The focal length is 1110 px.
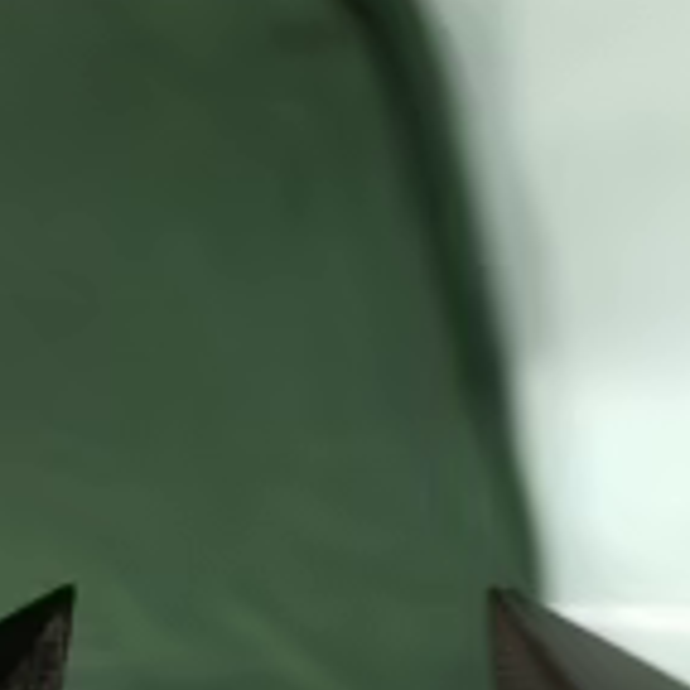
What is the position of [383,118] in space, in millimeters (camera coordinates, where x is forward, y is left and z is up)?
(196, -7, 39)

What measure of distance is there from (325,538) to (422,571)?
0.075ft

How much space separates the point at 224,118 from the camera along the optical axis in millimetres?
209

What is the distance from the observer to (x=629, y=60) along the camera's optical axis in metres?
0.175

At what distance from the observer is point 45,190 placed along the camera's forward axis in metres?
0.236

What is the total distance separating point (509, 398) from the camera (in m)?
0.207

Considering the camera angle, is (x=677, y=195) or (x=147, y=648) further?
(x=147, y=648)

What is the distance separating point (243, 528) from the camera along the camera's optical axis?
251 millimetres

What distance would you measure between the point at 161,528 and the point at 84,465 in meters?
0.025

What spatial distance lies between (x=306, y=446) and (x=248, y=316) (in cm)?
3.1

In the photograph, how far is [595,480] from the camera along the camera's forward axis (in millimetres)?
206

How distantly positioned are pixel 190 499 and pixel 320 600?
0.038 metres

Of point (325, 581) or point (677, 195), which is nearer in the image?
point (677, 195)

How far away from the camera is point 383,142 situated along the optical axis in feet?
0.648

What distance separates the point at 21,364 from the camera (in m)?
0.261

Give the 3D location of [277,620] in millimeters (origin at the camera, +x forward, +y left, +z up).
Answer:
(258, 16, -65)

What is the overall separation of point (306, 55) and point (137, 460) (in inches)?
4.21

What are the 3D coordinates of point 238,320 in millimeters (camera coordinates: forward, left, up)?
(227, 22, 5)

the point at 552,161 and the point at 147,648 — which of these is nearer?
the point at 552,161

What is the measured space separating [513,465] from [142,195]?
0.092 m

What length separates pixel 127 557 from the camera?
273 millimetres
